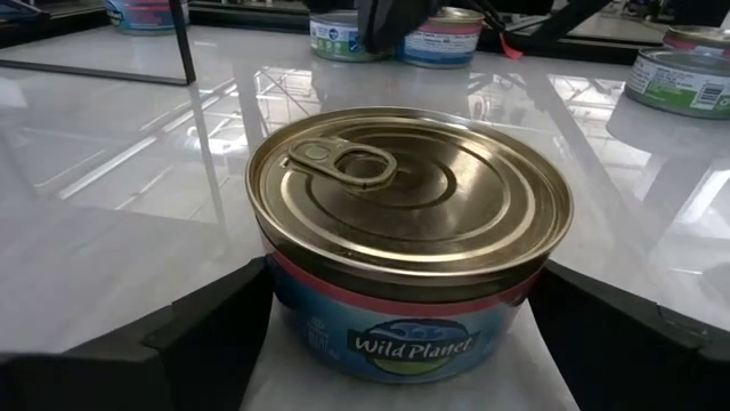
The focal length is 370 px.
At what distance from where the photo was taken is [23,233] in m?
0.138

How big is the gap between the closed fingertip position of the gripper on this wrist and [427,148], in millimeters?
40

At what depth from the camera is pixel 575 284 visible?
8.5 centimetres

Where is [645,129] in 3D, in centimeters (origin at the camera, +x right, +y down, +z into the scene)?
(19.5, -5.7, 25.8)

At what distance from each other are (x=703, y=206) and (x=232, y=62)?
35.1cm

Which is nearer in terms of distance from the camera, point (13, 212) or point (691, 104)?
point (13, 212)

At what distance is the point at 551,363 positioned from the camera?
0.349 feet

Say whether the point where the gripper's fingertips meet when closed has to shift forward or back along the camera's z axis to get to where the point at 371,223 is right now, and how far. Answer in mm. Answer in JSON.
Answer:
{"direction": "back", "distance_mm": 22}

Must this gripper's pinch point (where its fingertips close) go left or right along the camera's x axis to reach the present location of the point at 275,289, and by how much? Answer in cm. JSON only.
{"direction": "left", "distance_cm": 3.6}

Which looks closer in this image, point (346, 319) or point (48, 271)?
point (346, 319)

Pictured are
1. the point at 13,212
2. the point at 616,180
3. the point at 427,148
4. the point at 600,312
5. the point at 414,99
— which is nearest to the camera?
the point at 600,312

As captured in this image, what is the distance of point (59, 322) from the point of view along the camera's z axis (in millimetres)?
108

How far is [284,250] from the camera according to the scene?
0.083 meters

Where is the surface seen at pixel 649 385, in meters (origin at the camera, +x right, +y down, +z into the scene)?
(0.050, 0.031, 0.065)

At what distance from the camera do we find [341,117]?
12.6 cm

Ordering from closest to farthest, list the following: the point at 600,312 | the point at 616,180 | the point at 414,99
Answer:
1. the point at 600,312
2. the point at 616,180
3. the point at 414,99

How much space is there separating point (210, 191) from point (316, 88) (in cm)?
15.1

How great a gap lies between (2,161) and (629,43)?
564 mm

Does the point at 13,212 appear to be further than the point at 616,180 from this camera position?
No

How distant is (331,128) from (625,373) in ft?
0.327

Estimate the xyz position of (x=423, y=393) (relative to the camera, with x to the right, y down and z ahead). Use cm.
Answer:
(1.5, 4.8, 9.7)

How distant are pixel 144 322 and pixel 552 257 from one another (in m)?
0.136

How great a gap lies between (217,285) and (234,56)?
32.5 centimetres

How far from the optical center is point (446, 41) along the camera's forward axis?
0.342 m

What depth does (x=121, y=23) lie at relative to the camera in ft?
1.292

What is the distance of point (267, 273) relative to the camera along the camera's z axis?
100mm

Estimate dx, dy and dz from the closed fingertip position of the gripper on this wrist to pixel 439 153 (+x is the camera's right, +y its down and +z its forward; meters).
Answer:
(0.012, -0.037, 0.006)
